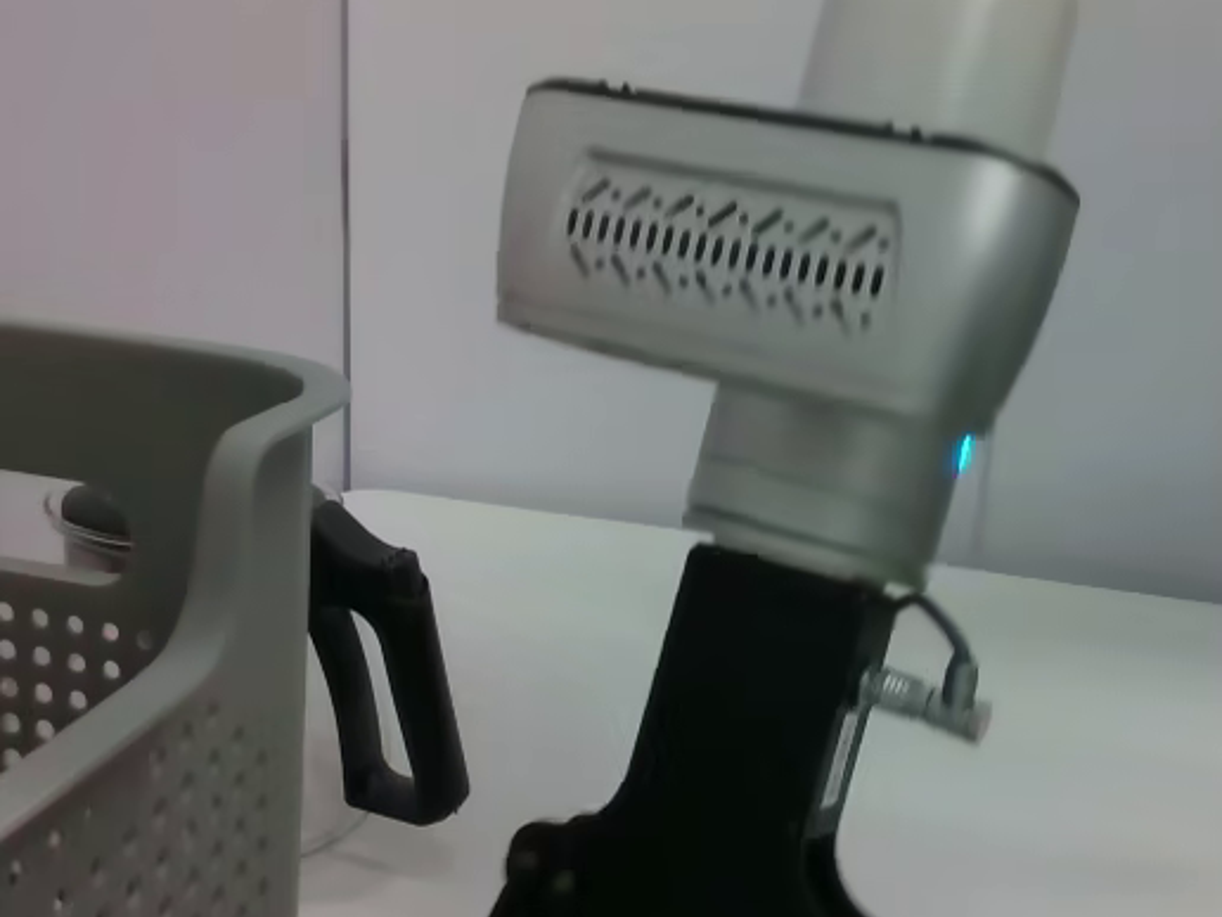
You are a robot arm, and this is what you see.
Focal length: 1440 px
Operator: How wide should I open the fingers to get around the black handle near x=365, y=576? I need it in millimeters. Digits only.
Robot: 40
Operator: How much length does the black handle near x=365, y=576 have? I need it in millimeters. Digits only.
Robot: 103
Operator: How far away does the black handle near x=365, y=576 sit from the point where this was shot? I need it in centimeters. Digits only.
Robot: 45.0
